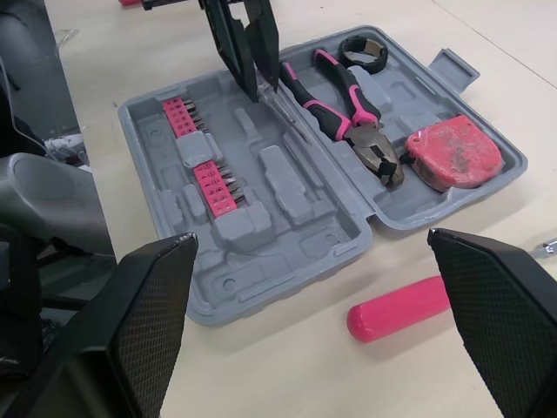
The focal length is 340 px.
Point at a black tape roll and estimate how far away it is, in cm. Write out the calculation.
Pixel: (357, 43)
Edge pixels: (339, 47), (386, 60)
Size in the image = √((386 − 339)² + (60 − 47)²) = 49 px
True size ≈ 4.4 cm
Depth = focal length × true size / size in the image = 340 × 4.4 / 49 = 30.5 cm
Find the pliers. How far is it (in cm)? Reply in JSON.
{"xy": [360, 132], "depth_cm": 25.3}
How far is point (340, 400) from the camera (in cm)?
17.1
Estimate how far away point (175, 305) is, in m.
0.080
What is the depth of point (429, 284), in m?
0.185
